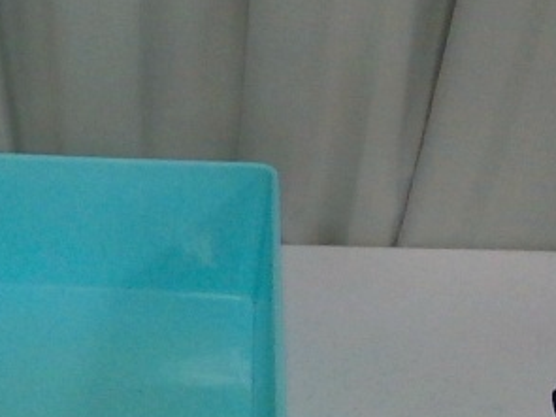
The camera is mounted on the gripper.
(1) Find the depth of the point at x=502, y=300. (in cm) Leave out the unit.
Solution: 55.0
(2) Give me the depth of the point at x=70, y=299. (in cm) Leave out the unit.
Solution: 50.4
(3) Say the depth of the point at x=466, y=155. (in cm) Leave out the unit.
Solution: 54.4
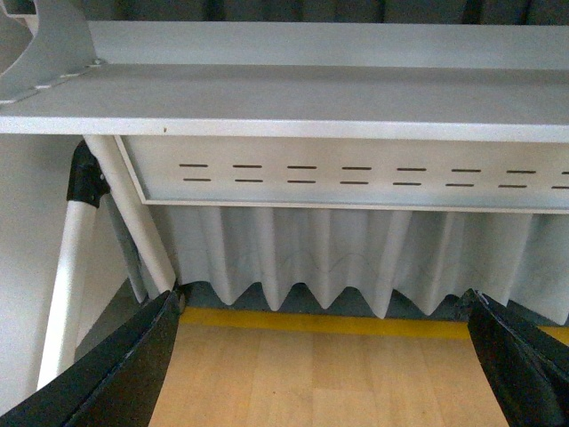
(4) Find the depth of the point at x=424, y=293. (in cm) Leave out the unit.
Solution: 76.7
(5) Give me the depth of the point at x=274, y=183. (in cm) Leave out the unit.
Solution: 58.3
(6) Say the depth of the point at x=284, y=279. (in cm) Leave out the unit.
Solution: 80.2
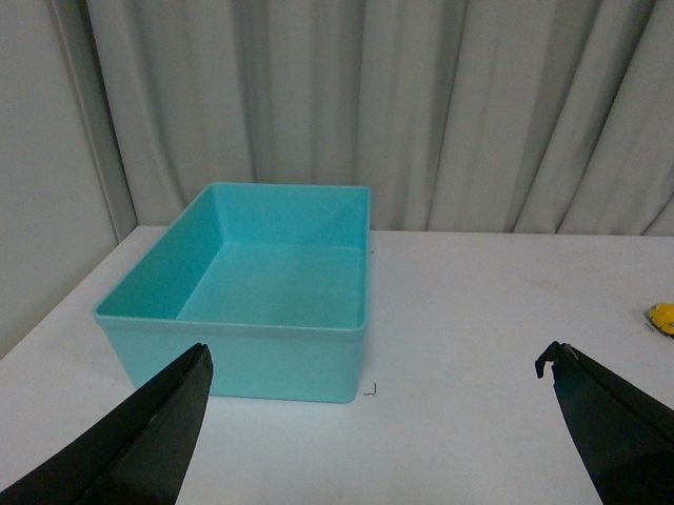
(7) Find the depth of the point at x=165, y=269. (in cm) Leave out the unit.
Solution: 46.6
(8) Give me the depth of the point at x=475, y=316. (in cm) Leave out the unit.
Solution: 52.4
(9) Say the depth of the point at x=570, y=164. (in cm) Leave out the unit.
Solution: 61.8
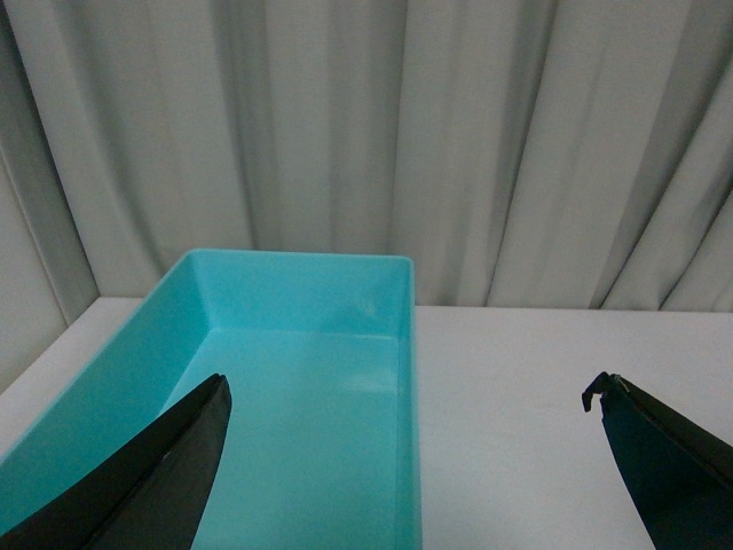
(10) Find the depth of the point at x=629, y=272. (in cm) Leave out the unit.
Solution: 54.3
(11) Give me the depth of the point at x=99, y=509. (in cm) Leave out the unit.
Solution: 6.3
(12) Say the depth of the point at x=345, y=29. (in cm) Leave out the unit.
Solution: 40.9
